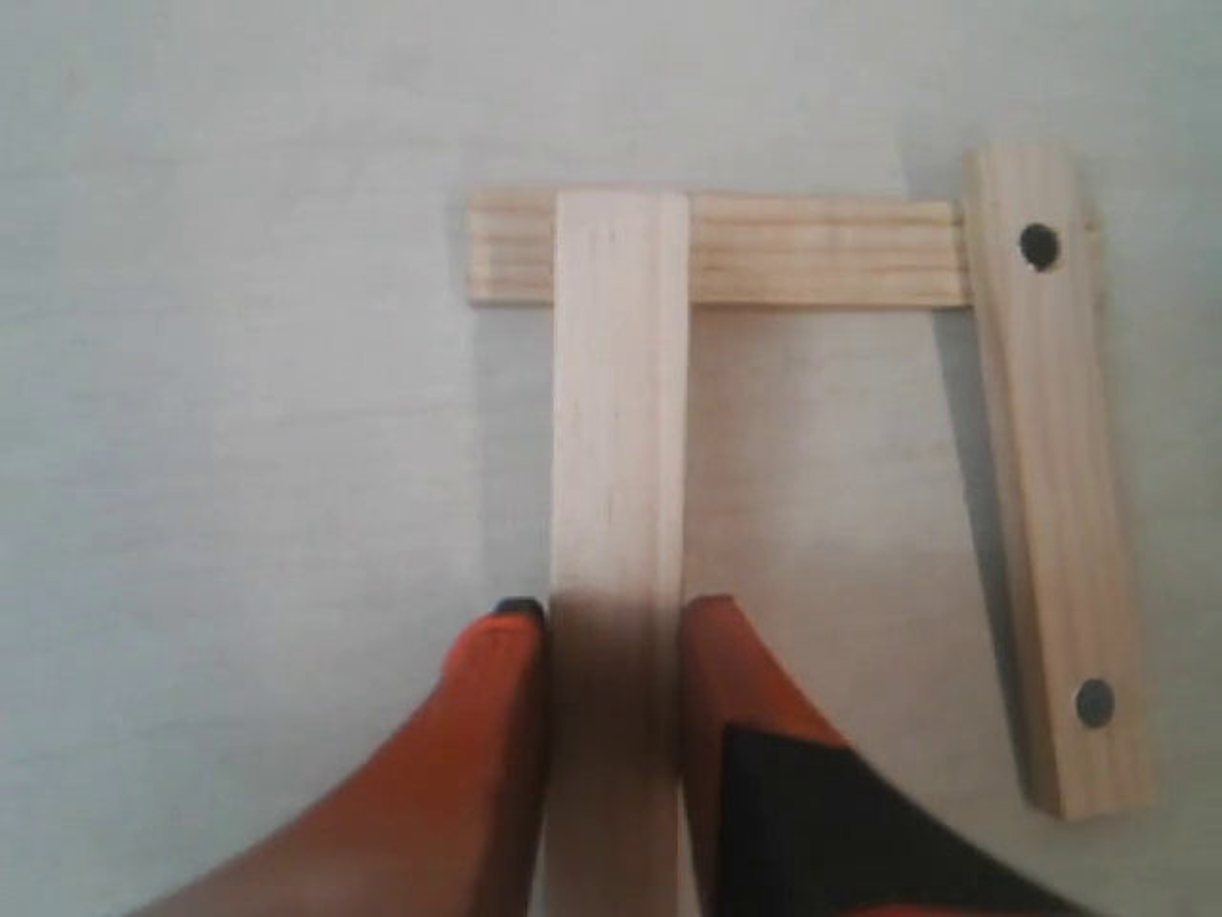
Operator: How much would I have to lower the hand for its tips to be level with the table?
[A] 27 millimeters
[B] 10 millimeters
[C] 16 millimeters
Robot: [A]
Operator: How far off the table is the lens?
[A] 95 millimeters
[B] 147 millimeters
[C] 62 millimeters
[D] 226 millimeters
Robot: [B]
